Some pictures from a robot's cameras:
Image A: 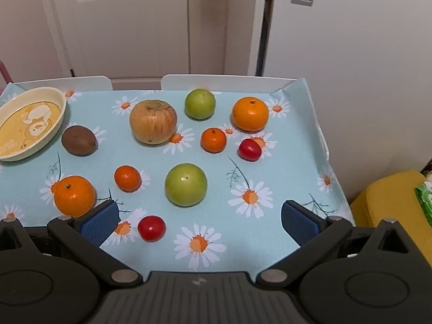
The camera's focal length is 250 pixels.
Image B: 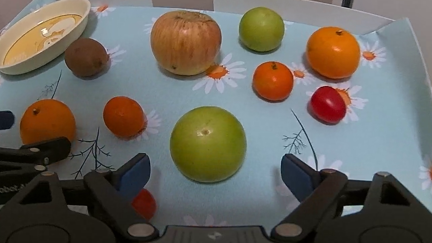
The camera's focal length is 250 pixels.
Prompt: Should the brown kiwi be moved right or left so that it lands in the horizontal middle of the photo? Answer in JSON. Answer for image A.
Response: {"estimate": "right"}

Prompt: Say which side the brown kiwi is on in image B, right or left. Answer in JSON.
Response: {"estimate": "left"}

